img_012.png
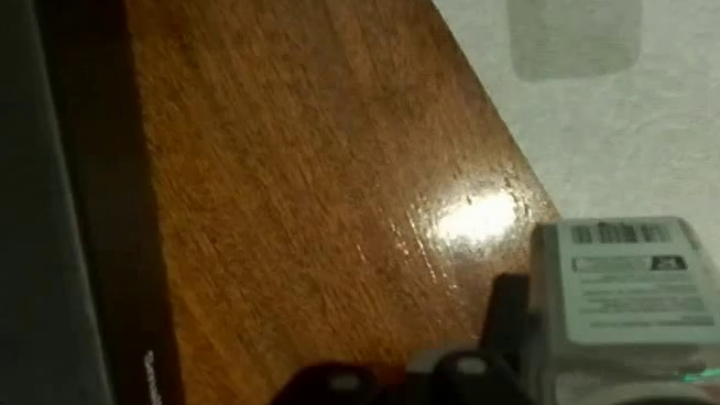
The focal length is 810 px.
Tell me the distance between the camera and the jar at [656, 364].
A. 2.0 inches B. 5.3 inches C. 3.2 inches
B

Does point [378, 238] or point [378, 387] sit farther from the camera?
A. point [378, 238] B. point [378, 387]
A

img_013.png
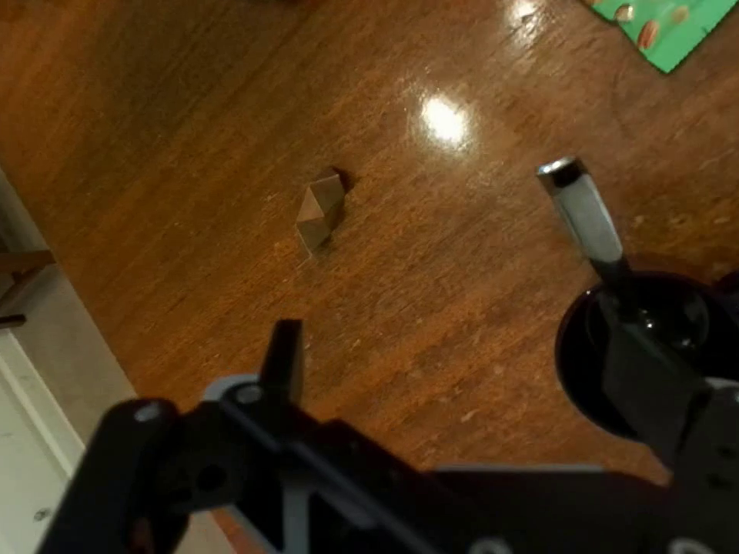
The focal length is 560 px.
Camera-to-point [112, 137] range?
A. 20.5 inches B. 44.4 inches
A

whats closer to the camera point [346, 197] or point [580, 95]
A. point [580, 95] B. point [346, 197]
A

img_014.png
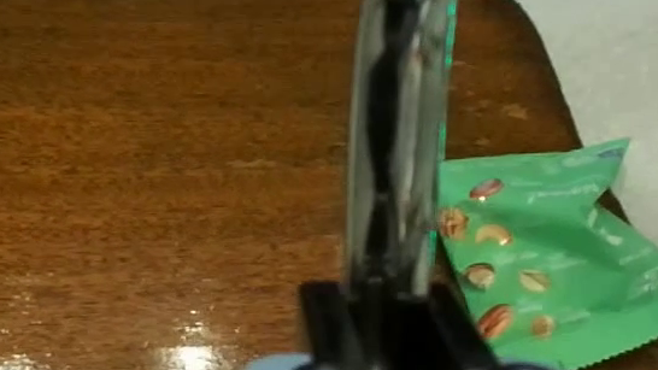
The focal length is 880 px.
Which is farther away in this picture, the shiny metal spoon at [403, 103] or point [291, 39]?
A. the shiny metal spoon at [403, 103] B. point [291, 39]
B

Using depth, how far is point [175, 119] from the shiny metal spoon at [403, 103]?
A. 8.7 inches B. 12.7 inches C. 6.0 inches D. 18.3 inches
A

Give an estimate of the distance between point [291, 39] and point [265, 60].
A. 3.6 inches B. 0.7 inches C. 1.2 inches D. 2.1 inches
B

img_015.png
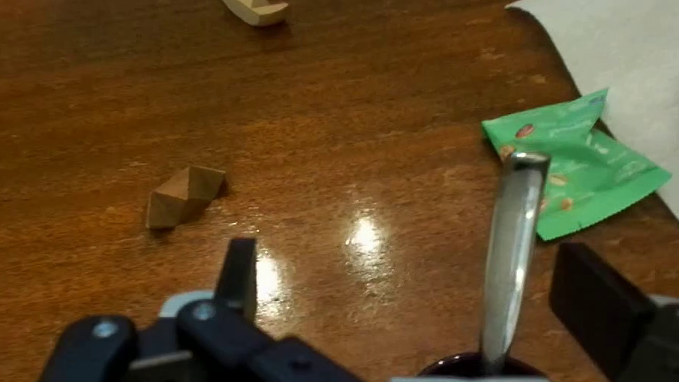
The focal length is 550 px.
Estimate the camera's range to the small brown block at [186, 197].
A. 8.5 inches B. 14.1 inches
B

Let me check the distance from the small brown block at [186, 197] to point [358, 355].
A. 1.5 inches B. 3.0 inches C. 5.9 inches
C

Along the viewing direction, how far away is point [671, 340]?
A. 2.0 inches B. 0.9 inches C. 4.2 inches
C

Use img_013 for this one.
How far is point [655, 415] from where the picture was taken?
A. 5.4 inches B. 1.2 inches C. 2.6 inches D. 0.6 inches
A

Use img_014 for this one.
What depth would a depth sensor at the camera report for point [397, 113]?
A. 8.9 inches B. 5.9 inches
B

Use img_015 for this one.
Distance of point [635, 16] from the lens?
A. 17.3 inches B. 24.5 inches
A

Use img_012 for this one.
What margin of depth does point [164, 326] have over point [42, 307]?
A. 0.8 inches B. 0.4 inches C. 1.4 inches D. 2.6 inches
D

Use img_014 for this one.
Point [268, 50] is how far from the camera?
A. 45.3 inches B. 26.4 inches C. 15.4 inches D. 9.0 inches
C

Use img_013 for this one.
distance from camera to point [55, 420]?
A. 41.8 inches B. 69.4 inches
B

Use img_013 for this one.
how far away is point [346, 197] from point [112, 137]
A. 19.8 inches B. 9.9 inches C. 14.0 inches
B

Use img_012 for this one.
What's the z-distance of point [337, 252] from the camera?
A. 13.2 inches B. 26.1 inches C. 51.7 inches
A

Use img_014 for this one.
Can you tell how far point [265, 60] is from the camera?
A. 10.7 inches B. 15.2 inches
B

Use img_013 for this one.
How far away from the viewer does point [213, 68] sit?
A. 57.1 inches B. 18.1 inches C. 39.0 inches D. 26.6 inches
B

